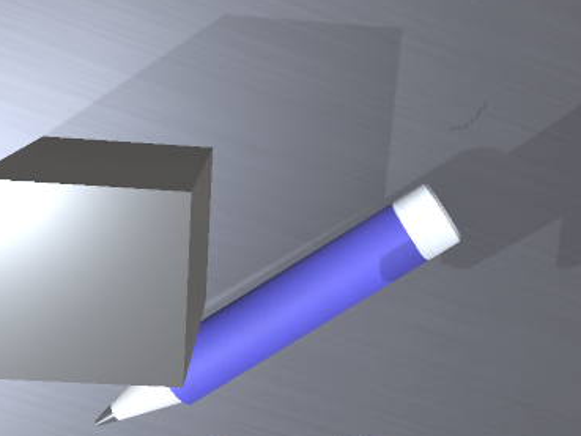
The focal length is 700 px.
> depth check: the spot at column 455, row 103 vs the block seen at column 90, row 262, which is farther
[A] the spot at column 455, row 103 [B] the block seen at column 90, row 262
[A]
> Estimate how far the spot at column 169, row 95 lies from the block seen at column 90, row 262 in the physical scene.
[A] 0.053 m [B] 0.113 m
[A]
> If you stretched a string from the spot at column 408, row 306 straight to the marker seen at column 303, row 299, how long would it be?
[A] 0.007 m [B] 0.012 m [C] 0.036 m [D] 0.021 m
[C]
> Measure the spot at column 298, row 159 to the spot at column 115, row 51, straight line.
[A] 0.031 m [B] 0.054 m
[B]
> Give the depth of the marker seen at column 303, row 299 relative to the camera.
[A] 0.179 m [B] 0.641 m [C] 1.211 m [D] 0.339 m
[A]
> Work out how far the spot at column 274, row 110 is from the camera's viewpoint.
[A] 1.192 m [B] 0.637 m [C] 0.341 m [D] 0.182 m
[D]
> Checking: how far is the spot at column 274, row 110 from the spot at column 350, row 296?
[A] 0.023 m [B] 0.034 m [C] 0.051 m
[C]
